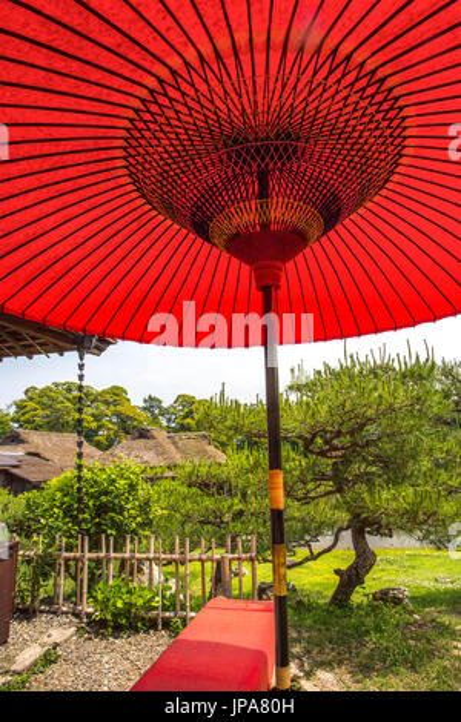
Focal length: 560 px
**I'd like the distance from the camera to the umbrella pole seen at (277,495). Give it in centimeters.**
199.9

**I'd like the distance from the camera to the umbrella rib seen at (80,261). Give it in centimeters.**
223.9

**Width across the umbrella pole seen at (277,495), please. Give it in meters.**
0.043

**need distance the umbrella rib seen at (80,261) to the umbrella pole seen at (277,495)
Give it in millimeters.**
1184

